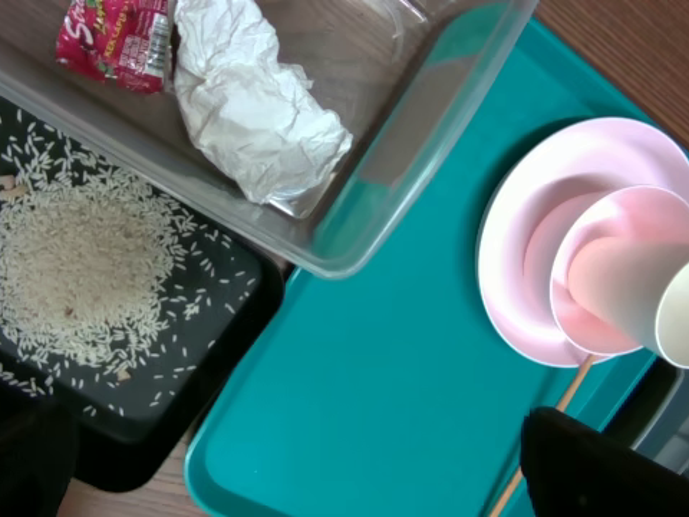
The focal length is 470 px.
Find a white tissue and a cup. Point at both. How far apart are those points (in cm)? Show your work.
White tissue: at (276, 141), depth: about 25.8 cm
Cup: at (671, 292), depth: about 27.0 cm
Offset across the image: about 24.5 cm
Depth offset = 27.0 - 25.8 = 1.2 cm
Total distance = sqrt(offset across the image^2 + depth offset^2) = sqrt(24.5^2 + 1.2^2) = 24.5 cm
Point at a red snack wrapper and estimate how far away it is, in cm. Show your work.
Pixel: (114, 38)
Edge pixels: (58, 46), (168, 46)
Apparent size = 168 - 58 = 110 px
Actual size: about 5.8 cm
Distance = focal length * actual size / apparent size = 470 * 5.8 / 110 = 24.8 cm
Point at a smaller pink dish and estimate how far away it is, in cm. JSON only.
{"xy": [639, 213], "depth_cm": 33.2}
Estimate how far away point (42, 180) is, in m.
0.28
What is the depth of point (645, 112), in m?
0.34
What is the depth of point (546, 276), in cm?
31.9
